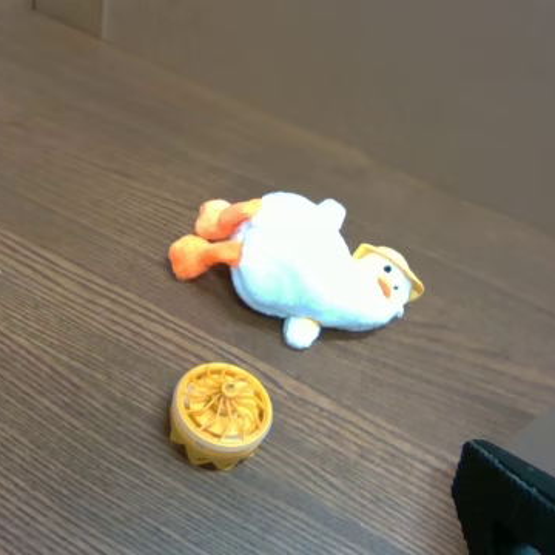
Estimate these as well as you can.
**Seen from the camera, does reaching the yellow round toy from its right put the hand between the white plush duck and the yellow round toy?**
Yes.

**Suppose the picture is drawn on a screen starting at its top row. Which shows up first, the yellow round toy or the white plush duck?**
The white plush duck.

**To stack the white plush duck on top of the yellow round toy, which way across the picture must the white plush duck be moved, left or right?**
Left.

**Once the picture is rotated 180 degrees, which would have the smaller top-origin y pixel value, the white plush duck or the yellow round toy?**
The yellow round toy.

